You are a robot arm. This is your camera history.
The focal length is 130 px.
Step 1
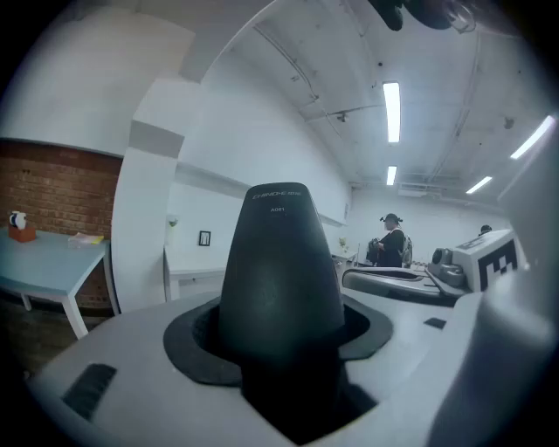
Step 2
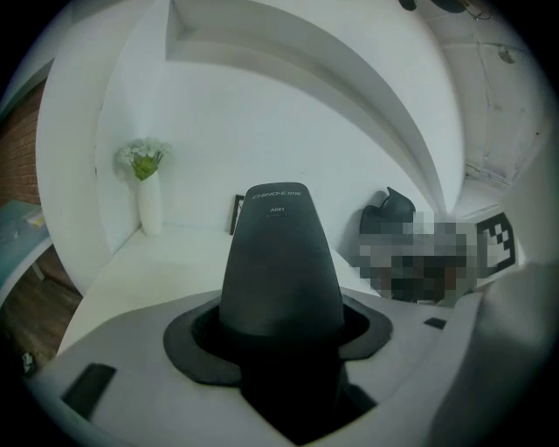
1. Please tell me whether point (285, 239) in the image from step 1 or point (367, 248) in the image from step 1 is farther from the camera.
Point (367, 248) in the image from step 1.
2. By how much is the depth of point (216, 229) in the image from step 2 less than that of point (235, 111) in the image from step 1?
0.635 metres.
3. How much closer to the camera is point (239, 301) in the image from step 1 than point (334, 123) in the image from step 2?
0.359 metres.
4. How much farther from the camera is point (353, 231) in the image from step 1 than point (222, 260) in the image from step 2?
4.055 metres.
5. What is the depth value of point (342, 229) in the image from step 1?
4.469 metres.
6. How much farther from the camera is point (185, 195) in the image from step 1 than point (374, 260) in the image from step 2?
0.317 metres.
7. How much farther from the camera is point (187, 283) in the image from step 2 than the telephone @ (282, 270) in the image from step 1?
0.174 metres.
